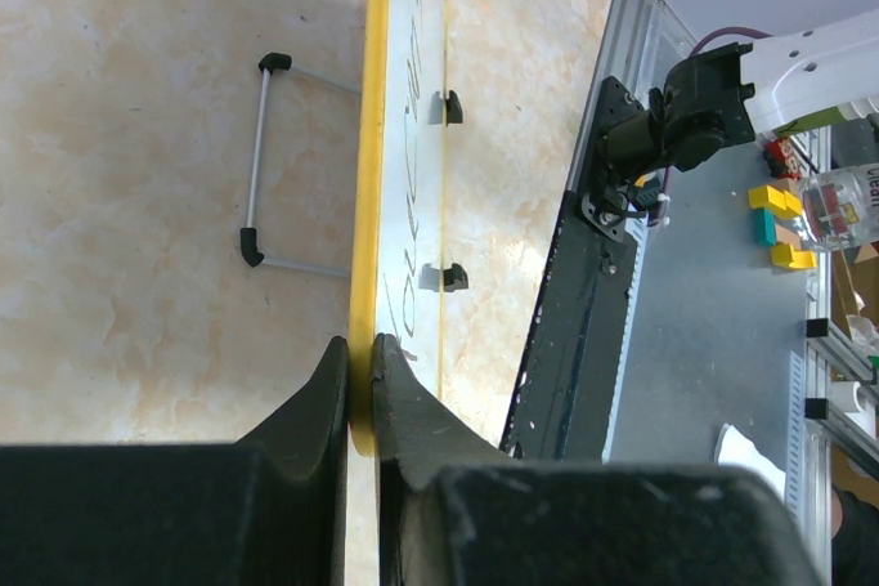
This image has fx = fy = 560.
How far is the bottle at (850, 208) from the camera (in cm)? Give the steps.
Actual size ≈ 11.6 cm
Opposite edges: (845, 168), (855, 246)
Apparent size = √((855 − 845)² + (246 − 168)²) = 79 px
Distance from the camera = focal length × actual size ÷ apparent size = 560 × 11.6 ÷ 79 = 82.2 cm
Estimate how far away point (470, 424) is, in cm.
44.4
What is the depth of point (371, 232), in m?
0.144
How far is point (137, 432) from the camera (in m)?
0.311
